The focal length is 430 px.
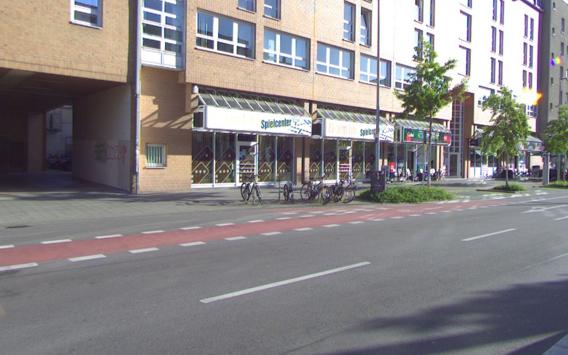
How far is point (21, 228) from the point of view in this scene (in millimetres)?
9729

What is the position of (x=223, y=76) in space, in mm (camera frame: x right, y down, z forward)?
(-2846, -4555, 19836)

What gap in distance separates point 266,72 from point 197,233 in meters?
13.8

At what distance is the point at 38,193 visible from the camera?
49.9 ft

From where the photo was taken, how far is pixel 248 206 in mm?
14974

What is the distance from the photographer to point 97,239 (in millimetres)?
8436

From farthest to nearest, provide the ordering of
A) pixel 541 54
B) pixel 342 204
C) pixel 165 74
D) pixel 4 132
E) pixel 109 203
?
pixel 541 54, pixel 4 132, pixel 165 74, pixel 342 204, pixel 109 203

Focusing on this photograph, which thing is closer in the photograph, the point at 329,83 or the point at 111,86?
the point at 111,86

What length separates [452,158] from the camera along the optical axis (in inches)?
1544

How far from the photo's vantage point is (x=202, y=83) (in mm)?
19625

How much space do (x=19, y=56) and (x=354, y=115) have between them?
18.5 meters

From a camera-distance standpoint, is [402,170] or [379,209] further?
[402,170]

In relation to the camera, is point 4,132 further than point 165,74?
Yes

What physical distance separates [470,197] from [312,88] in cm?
973

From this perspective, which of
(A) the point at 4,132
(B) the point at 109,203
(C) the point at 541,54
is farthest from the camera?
(C) the point at 541,54

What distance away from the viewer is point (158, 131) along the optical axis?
60.9ft

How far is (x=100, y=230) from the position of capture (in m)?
9.53

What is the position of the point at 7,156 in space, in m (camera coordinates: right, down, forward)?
(-18.54, -1.33, 28.16)

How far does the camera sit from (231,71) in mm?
20108

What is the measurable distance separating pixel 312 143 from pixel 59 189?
13910 mm

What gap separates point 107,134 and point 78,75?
3.93 metres

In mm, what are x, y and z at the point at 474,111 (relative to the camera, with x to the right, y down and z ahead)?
(16367, -5460, 37245)

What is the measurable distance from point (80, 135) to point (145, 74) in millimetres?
6642
